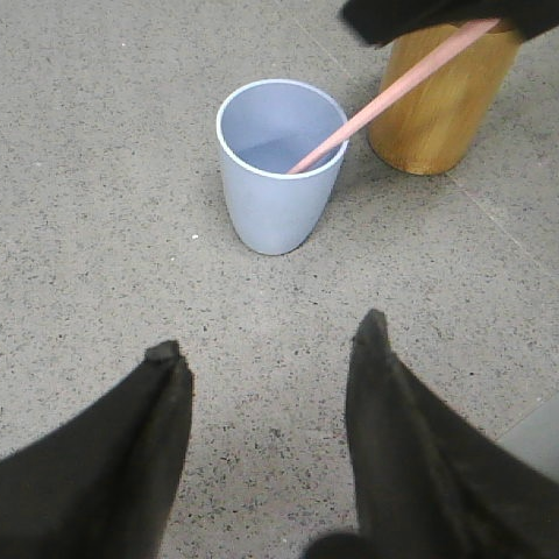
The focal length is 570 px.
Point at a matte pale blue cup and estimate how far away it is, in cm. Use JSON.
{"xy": [271, 121], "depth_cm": 37.6}
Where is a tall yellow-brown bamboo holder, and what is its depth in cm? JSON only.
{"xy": [424, 134], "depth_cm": 42.6}
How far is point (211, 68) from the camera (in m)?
0.511
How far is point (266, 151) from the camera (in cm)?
39.8
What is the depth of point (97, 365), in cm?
36.0
